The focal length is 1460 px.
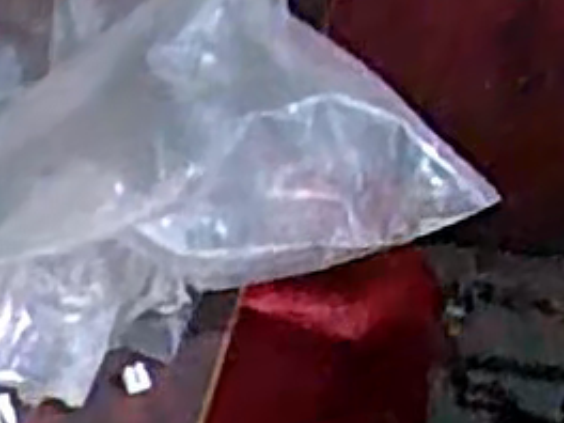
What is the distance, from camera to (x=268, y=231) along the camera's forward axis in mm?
619

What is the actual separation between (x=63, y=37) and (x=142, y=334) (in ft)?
0.459

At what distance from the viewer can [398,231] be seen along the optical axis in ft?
2.048

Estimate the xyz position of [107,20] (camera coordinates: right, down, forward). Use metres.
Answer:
(-0.078, -0.085, 0.646)

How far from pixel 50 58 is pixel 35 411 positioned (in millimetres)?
158

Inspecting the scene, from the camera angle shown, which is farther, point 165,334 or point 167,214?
point 165,334

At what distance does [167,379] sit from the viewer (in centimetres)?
64.2

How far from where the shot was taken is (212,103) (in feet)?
1.910

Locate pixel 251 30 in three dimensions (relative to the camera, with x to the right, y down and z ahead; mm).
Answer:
(-14, -80, 644)

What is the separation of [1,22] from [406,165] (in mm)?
197

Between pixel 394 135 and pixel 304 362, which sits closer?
pixel 394 135

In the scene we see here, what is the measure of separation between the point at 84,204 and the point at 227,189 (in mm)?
67

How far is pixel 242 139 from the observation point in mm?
586

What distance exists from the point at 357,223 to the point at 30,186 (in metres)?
0.142

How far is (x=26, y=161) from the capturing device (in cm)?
63.1

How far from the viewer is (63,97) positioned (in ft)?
2.088

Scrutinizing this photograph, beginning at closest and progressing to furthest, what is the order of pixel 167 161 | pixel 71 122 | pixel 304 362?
pixel 167 161 < pixel 71 122 < pixel 304 362

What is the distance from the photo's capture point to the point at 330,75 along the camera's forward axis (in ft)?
2.093

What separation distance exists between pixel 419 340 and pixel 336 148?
570 millimetres

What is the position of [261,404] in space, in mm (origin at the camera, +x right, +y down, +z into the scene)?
(-17, 160, 1217)

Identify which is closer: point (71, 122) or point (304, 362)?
point (71, 122)

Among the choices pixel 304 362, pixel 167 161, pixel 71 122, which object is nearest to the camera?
pixel 167 161

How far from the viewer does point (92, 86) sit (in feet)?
2.082
